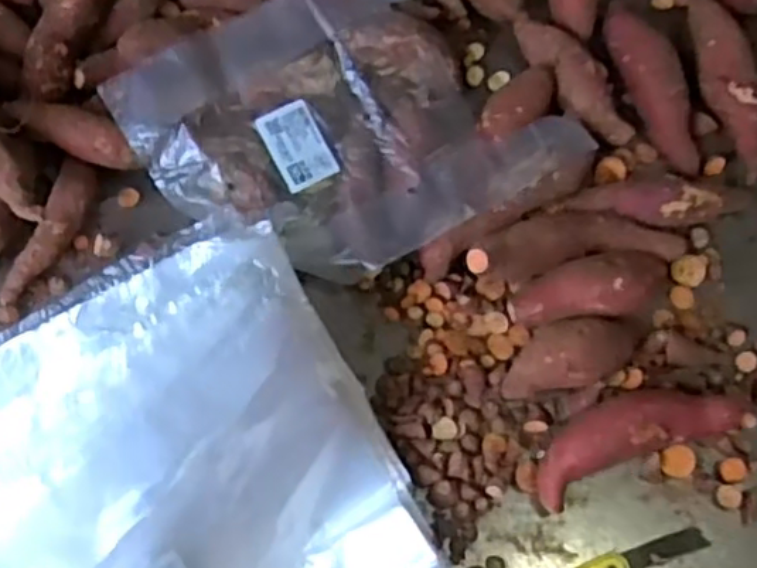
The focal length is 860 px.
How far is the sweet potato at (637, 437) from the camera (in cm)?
56.3
